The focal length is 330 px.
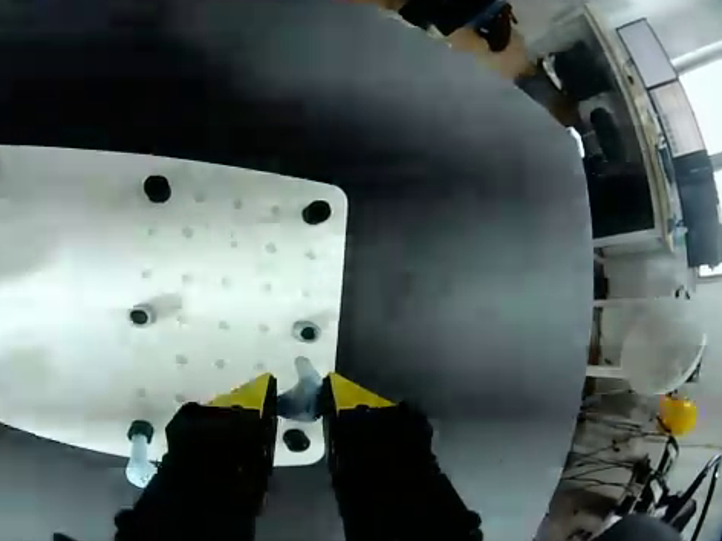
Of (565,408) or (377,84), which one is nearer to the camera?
(377,84)

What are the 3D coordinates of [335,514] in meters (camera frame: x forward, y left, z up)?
(0.171, 0.010, -0.163)

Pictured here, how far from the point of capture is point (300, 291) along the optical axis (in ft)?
0.54

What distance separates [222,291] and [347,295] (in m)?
0.07

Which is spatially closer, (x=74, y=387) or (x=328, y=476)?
(x=74, y=387)

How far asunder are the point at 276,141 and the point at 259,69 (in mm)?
53

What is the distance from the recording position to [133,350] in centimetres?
12.2

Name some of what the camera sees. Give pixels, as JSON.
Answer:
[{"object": "small pale earbud", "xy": [302, 387]}]

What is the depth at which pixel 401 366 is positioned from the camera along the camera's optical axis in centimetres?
19.8

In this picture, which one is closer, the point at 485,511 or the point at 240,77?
the point at 240,77

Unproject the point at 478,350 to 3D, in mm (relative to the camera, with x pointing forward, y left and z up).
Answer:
(233, -91, -61)

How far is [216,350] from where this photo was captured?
0.465ft

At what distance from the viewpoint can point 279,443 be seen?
6.00 inches

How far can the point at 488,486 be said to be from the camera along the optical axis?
0.802ft

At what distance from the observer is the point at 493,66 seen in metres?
1.56

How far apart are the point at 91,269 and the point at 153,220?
41 mm

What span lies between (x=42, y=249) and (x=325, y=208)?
0.15m

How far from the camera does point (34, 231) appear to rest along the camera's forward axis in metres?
0.10
